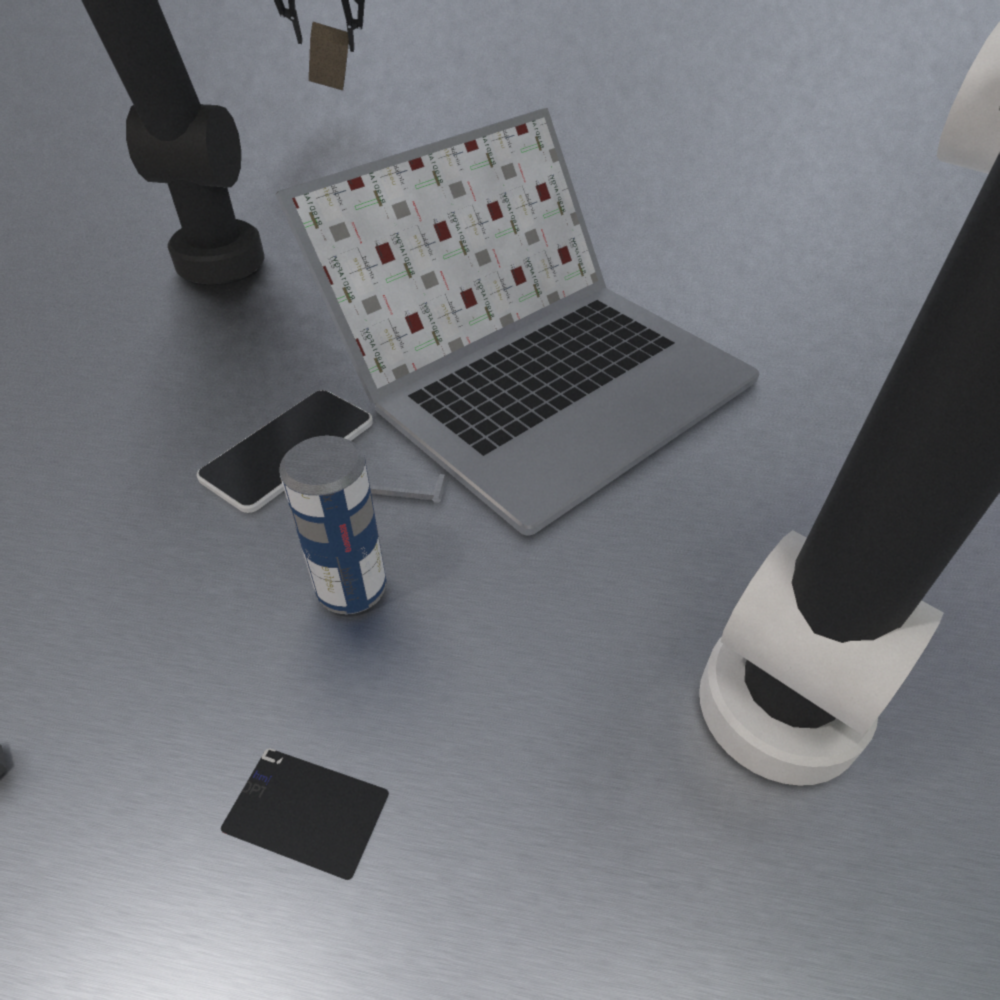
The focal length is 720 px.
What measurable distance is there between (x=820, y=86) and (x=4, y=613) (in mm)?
1542

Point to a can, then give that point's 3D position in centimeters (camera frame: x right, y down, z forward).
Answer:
(335,522), at (-10.4, 1.4, 45.4)

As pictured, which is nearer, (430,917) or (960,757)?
(430,917)

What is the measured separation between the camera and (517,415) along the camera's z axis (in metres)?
0.67

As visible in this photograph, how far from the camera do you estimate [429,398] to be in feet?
2.25

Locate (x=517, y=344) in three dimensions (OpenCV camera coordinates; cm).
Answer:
(1.8, -16.1, 74.7)

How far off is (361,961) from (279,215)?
0.89 meters

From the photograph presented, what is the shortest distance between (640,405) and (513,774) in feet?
1.22

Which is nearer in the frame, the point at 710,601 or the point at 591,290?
the point at 710,601

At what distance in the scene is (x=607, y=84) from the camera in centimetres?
135.9

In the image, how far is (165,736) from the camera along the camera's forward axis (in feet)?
1.52

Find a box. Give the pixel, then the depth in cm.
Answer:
[328,55], 114.2 cm

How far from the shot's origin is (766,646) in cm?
39.5

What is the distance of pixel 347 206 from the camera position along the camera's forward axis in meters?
0.65

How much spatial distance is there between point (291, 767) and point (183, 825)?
2.63 inches

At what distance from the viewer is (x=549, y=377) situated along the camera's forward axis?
0.71 metres

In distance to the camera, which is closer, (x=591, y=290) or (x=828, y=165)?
(x=591, y=290)

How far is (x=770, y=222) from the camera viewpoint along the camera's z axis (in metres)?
0.97

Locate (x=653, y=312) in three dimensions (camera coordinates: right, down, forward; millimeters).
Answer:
(174, -212, 815)
